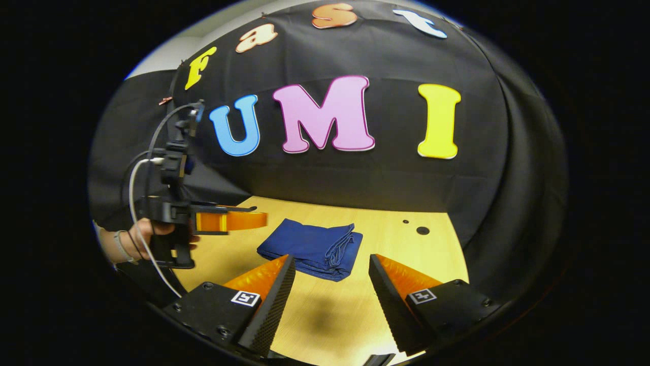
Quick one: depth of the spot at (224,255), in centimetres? I'd say 48.5 centimetres.
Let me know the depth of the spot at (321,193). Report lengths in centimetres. Close to 72.8 centimetres.
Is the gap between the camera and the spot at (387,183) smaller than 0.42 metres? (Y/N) N
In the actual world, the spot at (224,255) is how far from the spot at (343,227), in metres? Looks like 0.477 metres.
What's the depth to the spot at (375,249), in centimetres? Estimated at 46.5 centimetres.
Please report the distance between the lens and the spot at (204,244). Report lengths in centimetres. It's roughly 54.1 centimetres from the lens.
